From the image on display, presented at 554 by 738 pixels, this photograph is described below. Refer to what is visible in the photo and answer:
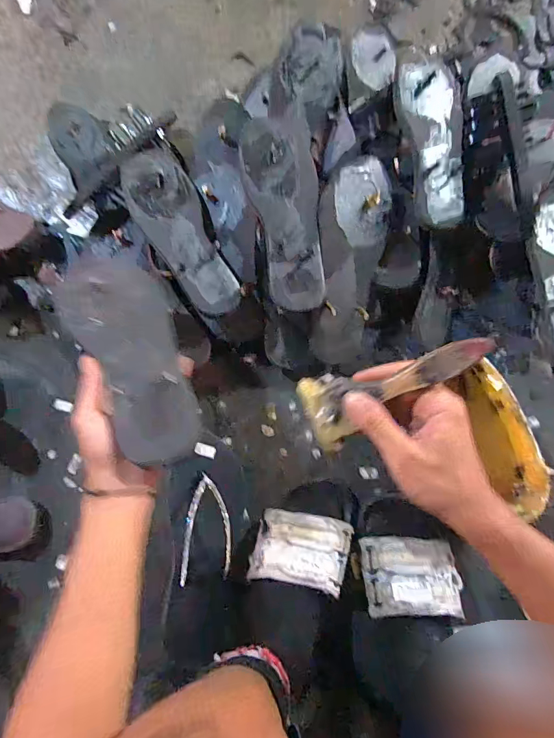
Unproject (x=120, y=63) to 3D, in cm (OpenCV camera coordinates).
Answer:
(-25.6, -49.9, 65.8)

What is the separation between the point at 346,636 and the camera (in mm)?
478

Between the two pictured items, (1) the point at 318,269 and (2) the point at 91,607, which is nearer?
(2) the point at 91,607

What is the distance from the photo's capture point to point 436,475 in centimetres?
29.2

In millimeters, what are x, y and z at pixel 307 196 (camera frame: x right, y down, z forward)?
(38, -210, 491)

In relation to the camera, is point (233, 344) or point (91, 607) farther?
point (233, 344)

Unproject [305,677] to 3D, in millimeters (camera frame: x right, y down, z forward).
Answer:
(31, 344, 450)

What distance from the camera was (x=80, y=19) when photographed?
0.679 m

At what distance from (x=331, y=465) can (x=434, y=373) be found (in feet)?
0.875

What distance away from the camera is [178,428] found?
50.8cm

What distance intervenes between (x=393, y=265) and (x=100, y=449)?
40.8 cm

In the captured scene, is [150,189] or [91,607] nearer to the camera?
[91,607]

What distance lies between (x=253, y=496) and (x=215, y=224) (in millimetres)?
357

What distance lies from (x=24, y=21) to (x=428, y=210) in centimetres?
76.0

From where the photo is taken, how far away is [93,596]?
32.4cm

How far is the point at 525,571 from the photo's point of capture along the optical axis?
272 millimetres

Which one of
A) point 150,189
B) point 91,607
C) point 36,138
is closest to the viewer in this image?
point 91,607

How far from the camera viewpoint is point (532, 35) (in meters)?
0.647

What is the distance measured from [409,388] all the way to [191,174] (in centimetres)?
40.4

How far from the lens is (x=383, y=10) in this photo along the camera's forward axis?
25.59 inches

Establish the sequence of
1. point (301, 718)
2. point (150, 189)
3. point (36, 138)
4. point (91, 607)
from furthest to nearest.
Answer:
point (36, 138)
point (150, 189)
point (301, 718)
point (91, 607)

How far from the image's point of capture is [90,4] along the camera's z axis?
683 mm

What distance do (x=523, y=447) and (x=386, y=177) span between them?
14.47 inches
